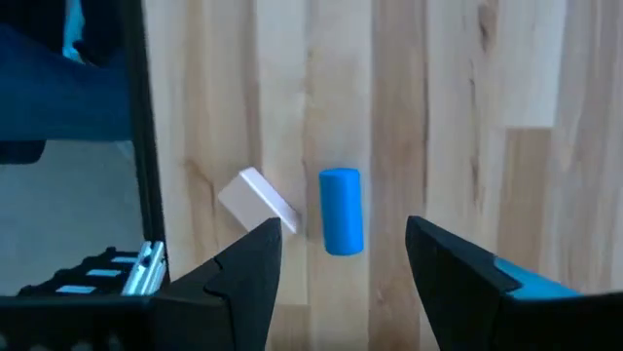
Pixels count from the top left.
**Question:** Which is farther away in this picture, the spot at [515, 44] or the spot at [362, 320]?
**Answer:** spot at [362, 320]

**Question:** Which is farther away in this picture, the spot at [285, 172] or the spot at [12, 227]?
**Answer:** spot at [12, 227]

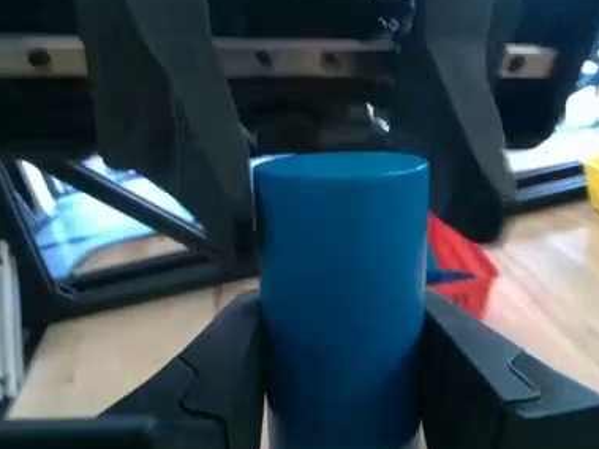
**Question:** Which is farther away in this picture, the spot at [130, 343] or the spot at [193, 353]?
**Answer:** spot at [130, 343]

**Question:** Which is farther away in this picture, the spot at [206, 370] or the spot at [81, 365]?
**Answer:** spot at [81, 365]

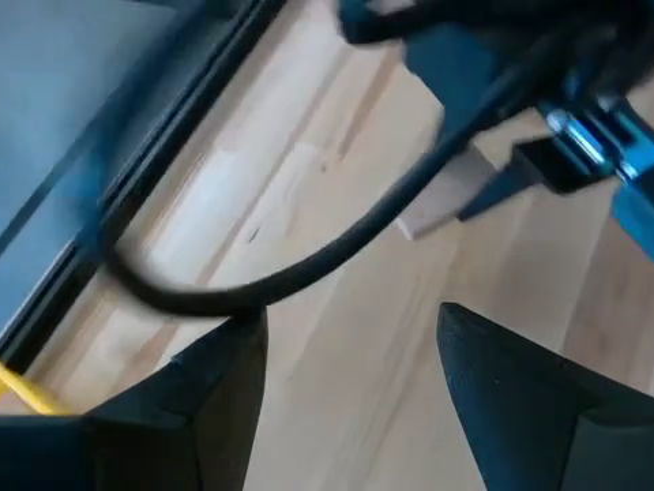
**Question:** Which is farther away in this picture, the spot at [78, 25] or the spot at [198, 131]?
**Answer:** spot at [78, 25]

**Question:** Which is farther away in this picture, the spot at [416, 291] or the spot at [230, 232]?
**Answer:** spot at [230, 232]

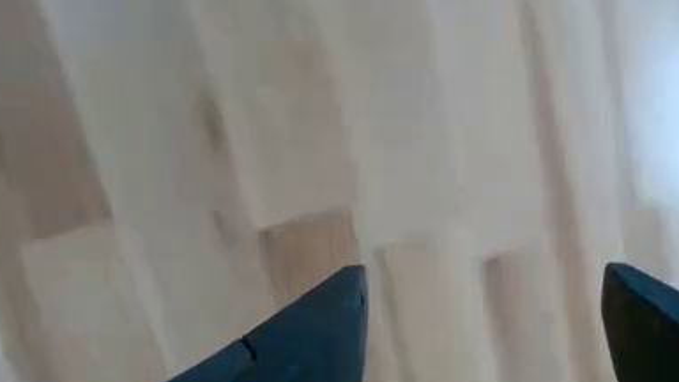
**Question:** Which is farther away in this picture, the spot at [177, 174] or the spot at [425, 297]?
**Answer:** spot at [425, 297]

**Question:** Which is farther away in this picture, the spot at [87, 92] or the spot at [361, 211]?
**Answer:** spot at [361, 211]

